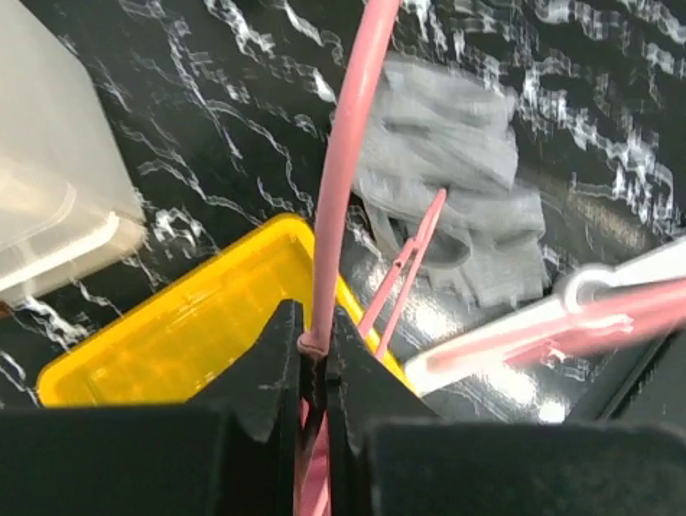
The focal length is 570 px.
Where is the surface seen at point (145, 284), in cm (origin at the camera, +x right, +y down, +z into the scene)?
(-17.8, 2.3, 50.2)

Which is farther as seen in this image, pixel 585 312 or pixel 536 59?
pixel 536 59

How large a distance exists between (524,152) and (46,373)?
45.2 cm

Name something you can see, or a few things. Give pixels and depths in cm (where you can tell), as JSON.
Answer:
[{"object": "thin pink hanger", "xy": [354, 130]}, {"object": "tabletop", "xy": [224, 41], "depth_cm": 52.2}, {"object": "yellow bin", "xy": [172, 346], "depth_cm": 49.5}]

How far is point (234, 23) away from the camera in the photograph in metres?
0.52

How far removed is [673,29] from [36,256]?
1.981 feet

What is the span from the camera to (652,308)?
0.50 m

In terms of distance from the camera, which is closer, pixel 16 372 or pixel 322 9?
pixel 16 372

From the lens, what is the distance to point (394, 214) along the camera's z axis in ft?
1.50

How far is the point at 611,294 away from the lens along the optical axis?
1.610 ft

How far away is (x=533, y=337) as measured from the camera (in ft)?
1.63

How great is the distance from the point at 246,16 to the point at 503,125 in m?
0.26

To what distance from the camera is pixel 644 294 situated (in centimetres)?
49.6

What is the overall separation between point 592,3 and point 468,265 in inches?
11.32

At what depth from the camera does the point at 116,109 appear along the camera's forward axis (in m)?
0.51

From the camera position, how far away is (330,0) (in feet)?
1.74

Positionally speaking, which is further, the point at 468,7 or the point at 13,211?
the point at 468,7

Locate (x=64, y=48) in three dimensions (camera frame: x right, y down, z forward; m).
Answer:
(-0.242, -0.181, 0.470)
